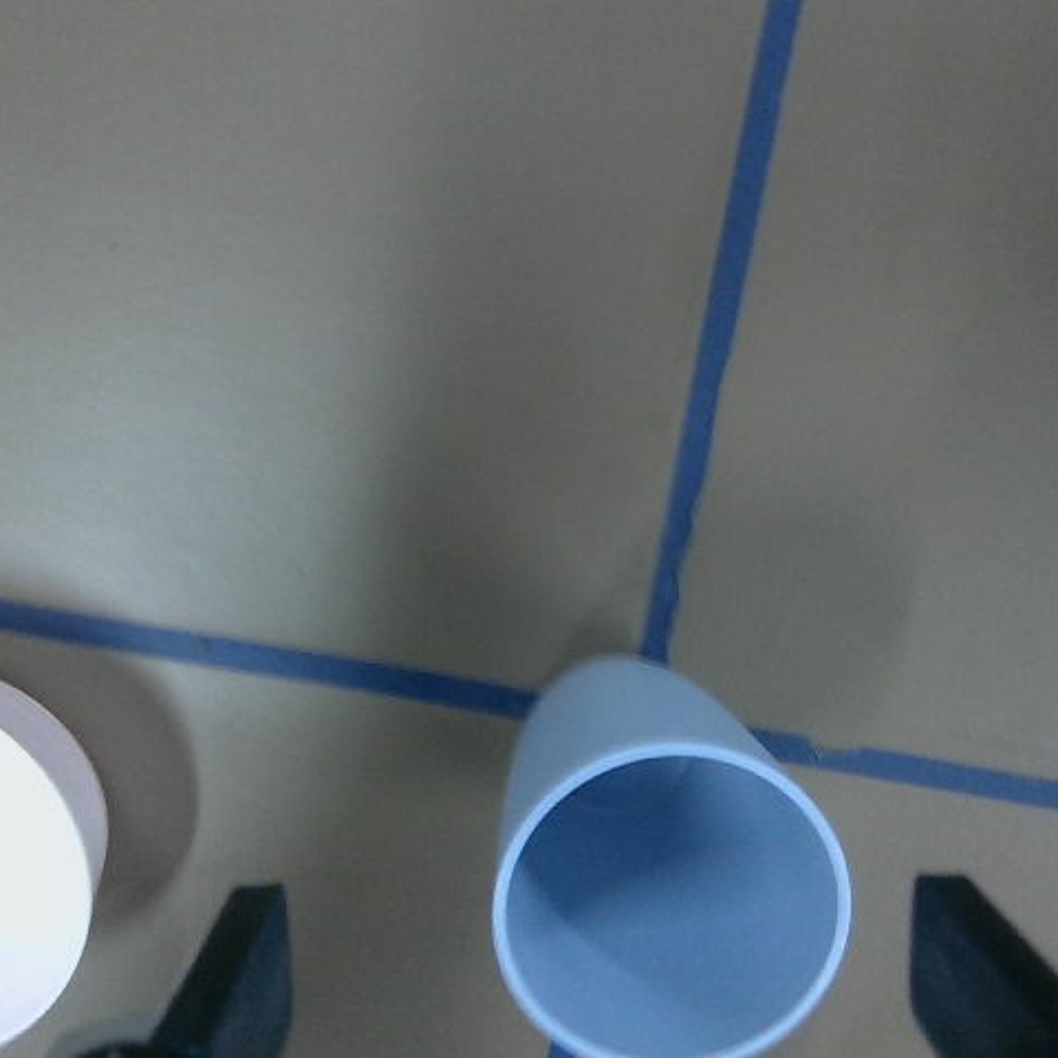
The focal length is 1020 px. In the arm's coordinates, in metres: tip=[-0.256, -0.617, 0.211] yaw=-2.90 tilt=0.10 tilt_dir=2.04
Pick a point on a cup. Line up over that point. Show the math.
Cup: at (671, 898)
Going straight down, the gripper lands at: (538, 577)
Error right in the picture ≈ 0.036 m
Error up in the picture ≈ -0.084 m
Picture right, in the arm's axes = (cos(yaw), sin(yaw)) = (cos(-2.90), sin(-2.90)) = (-0.971, -0.239)
Picture up, in the arm's axes = (-sin(yaw), cos(yaw)) = (0.239, -0.971)
Move = error right · picture right + error up · picture up = 0.036 · (-0.971, -0.239) + (-0.084) · (0.239, -0.971) = (-0.055, 0.073) m
New position = tip + move = (-0.256, -0.617) + (-0.055, 0.073) = (-0.311, -0.544) m
Distance to move = √((-0.055)² + 0.073²) = 0.091 m
Lined up before the move (within 0.02 m)? 0.091 ≥ 0.02, so no
